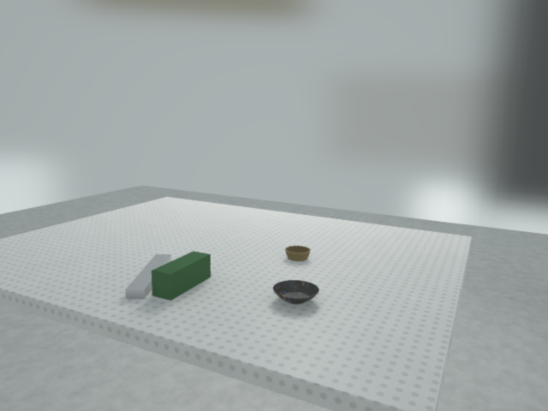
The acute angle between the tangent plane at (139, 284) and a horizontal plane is 0°.
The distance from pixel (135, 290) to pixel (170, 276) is 7.0 centimeters.
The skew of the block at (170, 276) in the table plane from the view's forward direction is 25°.
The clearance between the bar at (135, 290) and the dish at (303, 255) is 25.2 centimeters.
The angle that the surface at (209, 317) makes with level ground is 0°.
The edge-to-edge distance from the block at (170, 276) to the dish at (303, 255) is 19.1 centimeters.
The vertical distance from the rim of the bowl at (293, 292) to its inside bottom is 1.7 centimeters.
